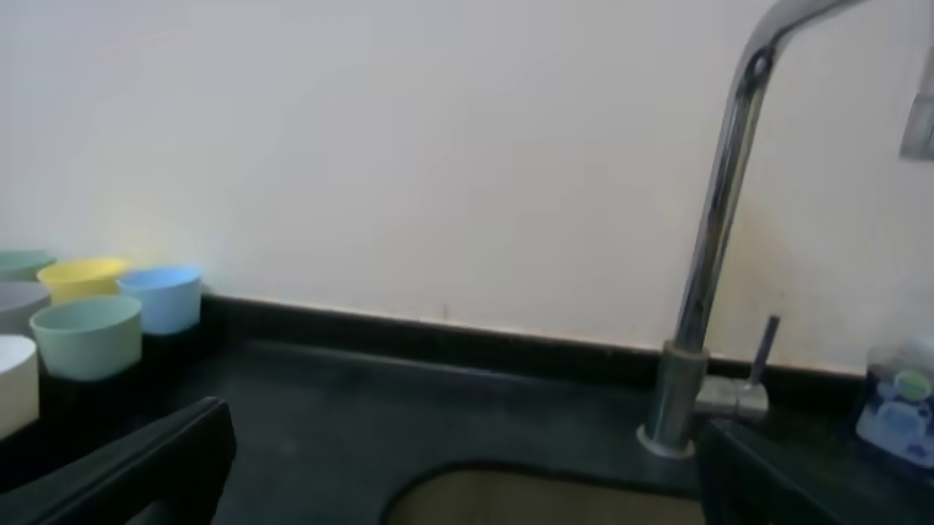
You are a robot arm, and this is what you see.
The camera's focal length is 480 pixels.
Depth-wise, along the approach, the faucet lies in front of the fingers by 21.4 cm.
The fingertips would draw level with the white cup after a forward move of 17.5 cm.
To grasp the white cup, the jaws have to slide left.
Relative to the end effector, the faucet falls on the right.
